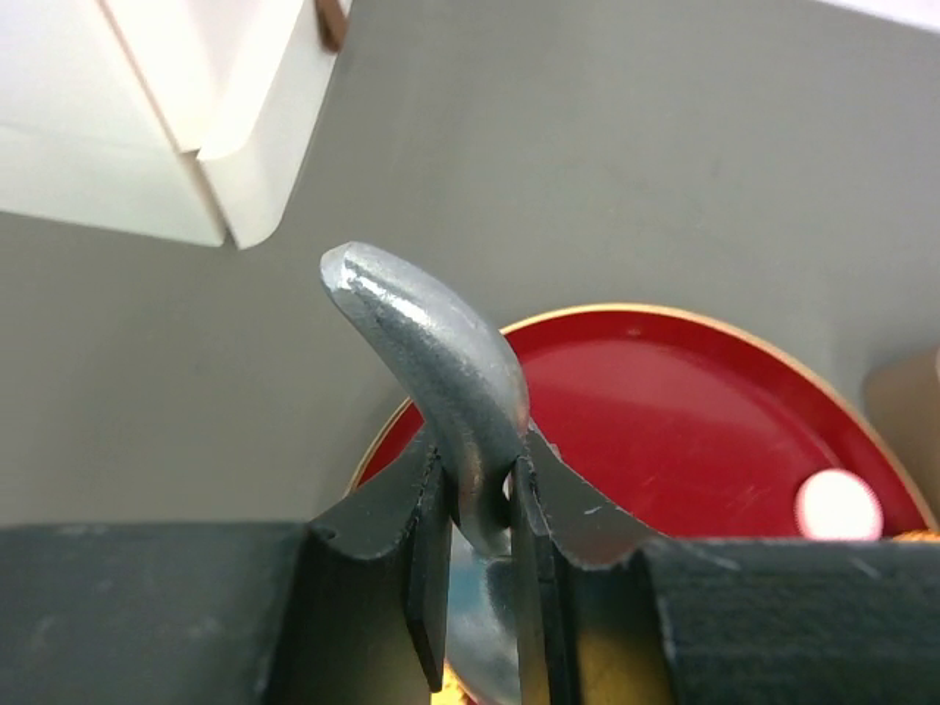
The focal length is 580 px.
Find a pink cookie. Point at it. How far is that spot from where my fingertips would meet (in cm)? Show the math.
Where the fingertips would meet: pixel (481, 427), depth ≈ 14.9 cm
Pink cookie: pixel (837, 507), depth ≈ 29.5 cm
Forward = object depth − fingertip depth = 29.5 − 14.9 = 14.6 cm
Right of the fingertips ≈ 18.6 cm
Down from the fingertips ≈ 6.1 cm
Total distance = √(forward² + right² + down²) = √(14.6² + 18.6² + 6.1²) = 24.4 cm
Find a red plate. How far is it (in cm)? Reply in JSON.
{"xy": [680, 414], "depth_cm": 31.2}
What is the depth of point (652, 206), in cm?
36.6
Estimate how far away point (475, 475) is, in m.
0.107
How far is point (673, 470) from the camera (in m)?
0.300
